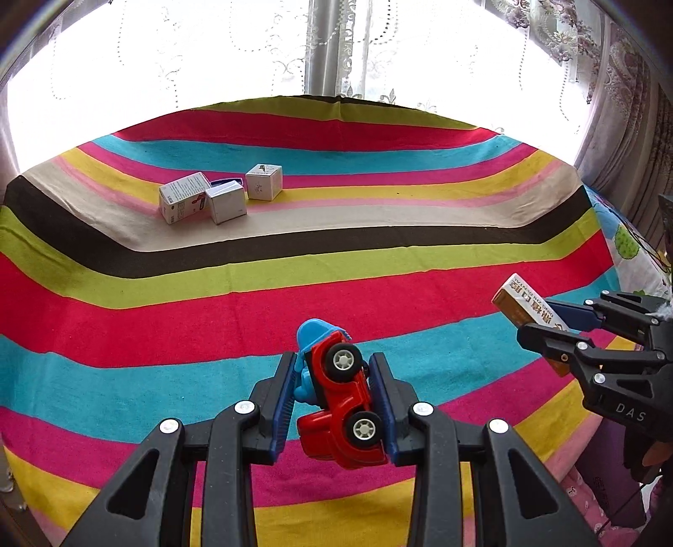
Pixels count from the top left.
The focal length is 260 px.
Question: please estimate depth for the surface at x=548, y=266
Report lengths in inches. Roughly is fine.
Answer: It's 11 in away.

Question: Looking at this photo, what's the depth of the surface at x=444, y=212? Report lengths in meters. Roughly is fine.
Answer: Approximately 0.35 m.

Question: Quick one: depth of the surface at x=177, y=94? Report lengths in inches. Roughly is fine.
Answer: 12 in or so.

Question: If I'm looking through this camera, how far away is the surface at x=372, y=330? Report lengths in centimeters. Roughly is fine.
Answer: The camera is 20 cm from the surface at x=372, y=330.

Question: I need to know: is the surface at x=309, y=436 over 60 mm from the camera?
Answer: Yes.

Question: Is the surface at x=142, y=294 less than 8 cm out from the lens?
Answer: No.

